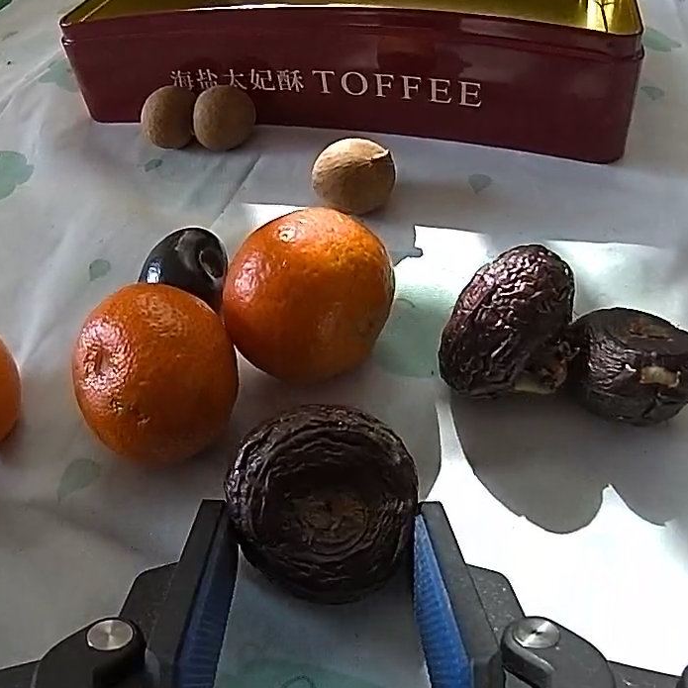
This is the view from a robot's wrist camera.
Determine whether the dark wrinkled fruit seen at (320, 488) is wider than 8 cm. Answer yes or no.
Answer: No
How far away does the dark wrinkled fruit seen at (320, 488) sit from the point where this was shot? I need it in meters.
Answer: Along the camera's viewing axis, the dark wrinkled fruit seen at (320, 488) is 0.111 m out.
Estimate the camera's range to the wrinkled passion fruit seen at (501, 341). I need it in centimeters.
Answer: From where the picture was taken, the wrinkled passion fruit seen at (501, 341) is about 12.5 cm away.
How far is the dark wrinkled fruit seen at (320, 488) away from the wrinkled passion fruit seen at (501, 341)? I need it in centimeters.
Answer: The distance of the dark wrinkled fruit seen at (320, 488) from the wrinkled passion fruit seen at (501, 341) is about 4.9 cm.
